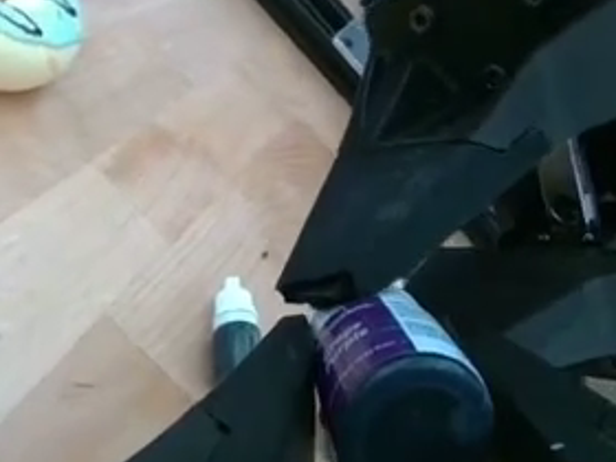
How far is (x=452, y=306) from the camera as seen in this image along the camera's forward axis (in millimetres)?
131

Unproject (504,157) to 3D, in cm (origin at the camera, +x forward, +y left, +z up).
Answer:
(11.5, -3.2, 1.2)

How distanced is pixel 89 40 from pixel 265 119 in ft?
0.355

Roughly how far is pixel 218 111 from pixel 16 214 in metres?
0.146

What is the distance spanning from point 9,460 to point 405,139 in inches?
5.95

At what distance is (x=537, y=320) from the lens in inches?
4.92

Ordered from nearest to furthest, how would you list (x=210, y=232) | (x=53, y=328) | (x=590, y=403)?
(x=590, y=403), (x=53, y=328), (x=210, y=232)

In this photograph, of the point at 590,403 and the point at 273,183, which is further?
the point at 273,183

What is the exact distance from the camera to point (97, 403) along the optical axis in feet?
0.756

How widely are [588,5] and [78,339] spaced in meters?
0.187

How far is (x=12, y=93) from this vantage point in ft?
0.904

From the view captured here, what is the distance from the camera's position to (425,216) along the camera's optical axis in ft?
0.353

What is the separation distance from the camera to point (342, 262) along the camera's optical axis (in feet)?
0.334

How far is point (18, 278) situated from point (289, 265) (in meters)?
0.157

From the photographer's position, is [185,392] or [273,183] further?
[273,183]

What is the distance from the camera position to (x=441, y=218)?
10.9 centimetres

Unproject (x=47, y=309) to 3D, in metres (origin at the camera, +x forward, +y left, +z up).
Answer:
(0.236, 0.086, -0.026)

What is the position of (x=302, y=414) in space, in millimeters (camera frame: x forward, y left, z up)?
(79, 1, -20)

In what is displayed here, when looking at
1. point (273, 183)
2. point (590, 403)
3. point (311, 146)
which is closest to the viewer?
point (590, 403)

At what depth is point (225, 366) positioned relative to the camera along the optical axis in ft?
0.868

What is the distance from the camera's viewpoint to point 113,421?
0.758 feet

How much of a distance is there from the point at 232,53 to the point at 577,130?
12.37 inches

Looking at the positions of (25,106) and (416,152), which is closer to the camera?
(416,152)
